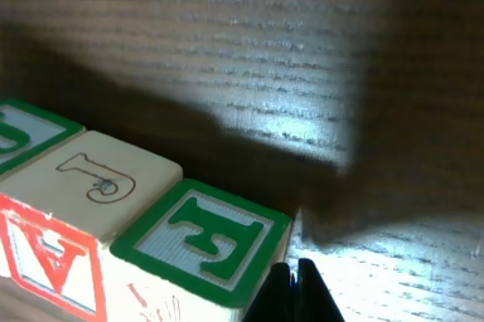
Prompt: Nearer to the end effector: the green-numbered cube near column 195, row 252 or the block near column 69, row 201?
Response: the green-numbered cube

